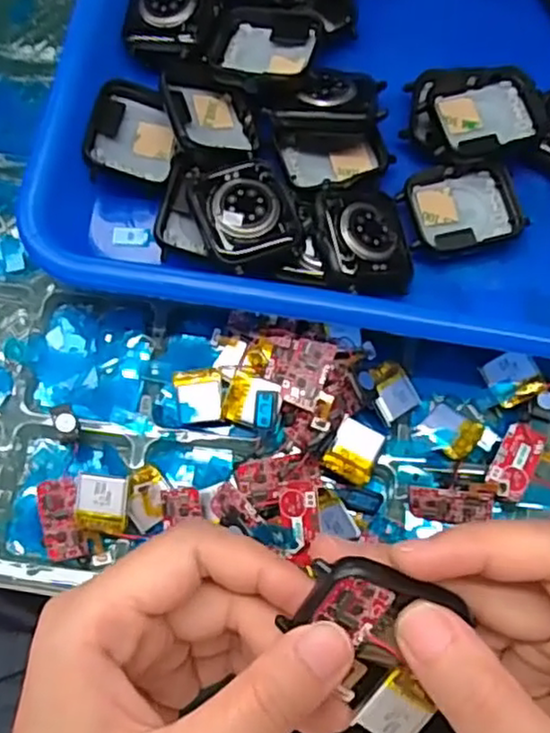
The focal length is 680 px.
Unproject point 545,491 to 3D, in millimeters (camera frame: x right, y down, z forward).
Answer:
(99, 46, 248)

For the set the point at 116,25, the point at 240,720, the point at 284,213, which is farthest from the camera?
the point at 116,25

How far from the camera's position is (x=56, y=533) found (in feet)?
0.790

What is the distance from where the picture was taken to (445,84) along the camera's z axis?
0.282 metres

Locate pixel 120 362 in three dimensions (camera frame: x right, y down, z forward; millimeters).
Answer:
(-60, -1, 266)

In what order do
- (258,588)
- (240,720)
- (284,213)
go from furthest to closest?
(284,213)
(258,588)
(240,720)

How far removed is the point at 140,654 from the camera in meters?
0.177

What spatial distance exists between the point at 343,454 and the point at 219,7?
18.8 cm

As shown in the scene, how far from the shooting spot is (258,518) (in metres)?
0.234

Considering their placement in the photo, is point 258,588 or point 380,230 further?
point 380,230

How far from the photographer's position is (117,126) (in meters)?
0.278

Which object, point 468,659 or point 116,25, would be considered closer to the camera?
point 468,659

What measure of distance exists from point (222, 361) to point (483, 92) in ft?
0.503

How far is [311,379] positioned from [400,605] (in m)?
0.098

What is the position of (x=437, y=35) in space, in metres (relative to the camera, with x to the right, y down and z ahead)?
(0.070, -0.142, 0.303)

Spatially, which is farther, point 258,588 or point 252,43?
point 252,43

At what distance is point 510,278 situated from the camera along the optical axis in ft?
0.902

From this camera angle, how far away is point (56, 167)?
254 millimetres

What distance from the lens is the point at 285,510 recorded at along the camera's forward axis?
23.1 cm

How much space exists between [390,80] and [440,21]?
41mm

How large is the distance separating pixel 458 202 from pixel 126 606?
0.202 meters

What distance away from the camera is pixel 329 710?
176 mm

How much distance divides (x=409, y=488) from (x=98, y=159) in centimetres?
17.2
